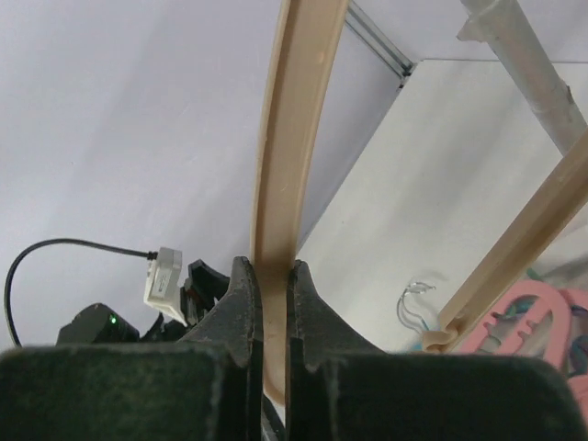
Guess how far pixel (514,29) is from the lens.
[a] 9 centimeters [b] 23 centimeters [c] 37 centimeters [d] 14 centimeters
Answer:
b
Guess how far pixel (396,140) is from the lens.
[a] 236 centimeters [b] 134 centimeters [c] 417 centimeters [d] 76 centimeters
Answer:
d
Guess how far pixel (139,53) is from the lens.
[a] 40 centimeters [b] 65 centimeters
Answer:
b
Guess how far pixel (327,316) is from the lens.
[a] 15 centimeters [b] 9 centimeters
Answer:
b
